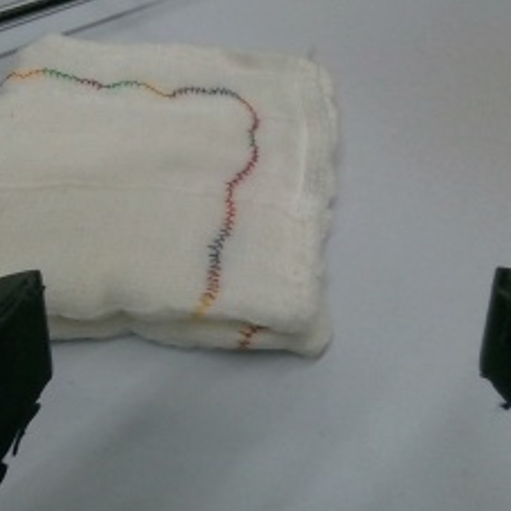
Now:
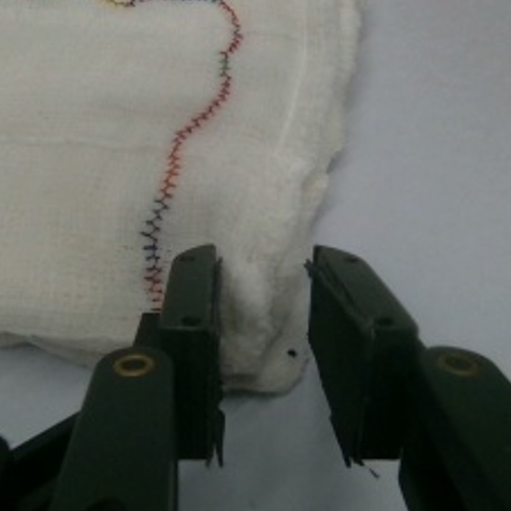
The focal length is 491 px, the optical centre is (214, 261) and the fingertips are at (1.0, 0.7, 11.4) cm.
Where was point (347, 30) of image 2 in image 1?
[332, 115]
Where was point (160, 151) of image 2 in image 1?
[218, 196]
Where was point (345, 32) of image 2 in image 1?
[331, 117]
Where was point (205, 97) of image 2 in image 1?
[243, 159]
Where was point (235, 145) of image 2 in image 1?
[269, 191]
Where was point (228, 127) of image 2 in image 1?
[262, 179]
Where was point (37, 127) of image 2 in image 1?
[122, 178]
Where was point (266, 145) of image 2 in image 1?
[290, 191]
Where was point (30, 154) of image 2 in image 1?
[122, 196]
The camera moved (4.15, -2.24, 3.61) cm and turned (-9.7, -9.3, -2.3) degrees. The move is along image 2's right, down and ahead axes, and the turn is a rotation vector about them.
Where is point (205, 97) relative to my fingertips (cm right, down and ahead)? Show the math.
Match in image 1: (243, 159)
Lens distortion: small
With the camera's turn undone = (243, 159) rotated by (9.7, 9.3, 2.3) degrees = (335, 67)
Parallax in x = 335 - 205 = 130 px
Pixels from centre = 335 - 214 = 121 px
Depth = (focal length × move right - pixels from centre × move ahead) / parallax = (491 × 4.15 - 121 × 3.61) / 130 = (2037.65 - 436.81) / 130 = 1600.84 / 130 = 12.3 cm
Right of the camera = (x - centre x) × depth / focal length = (205 - 214) × 12.3 / 491 = -0.2 cm
Down from the camera = (y - centre y) × depth / focal length = (97 - 261) × 12.3 / 491 = -4.1 cm
From the fingertips = (right, down, depth) - fingertips = (-0.2, -4.1, 12.3) - (1.0, 0.7, 11.4) = (-1.2, -4.8, 0.9) cm
Between the fingers? no
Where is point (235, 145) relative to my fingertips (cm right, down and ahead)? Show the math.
Match in image 1: (269, 191)
Lens distortion: small
With the camera's turn undone = (269, 191) rotated by (9.7, 9.3, 2.3) degrees = (361, 103)
Parallax in x = 361 - 235 = 126 px
Pixels from centre = 361 - 214 = 147 px
Depth = (focal length × move right - pixels from centre × move ahead) / parallax = (491 × 4.15 - 147 × 3.61) / 126 = (2037.65 - 530.67) / 126 = 1506.98 / 126 = 12.0 cm
Right of the camera = (x - centre x) × depth / focal length = (235 - 214) × 12.0 / 491 = 0.5 cm
Down from the camera = (y - centre y) × depth / focal length = (145 - 261) × 12.0 / 491 = -2.8 cm
From the fingertips = (right, down, depth) - fingertips = (0.5, -2.8, 12.0) - (1.0, 0.7, 11.4) = (-0.5, -3.5, 0.6) cm
Between the fingers? no
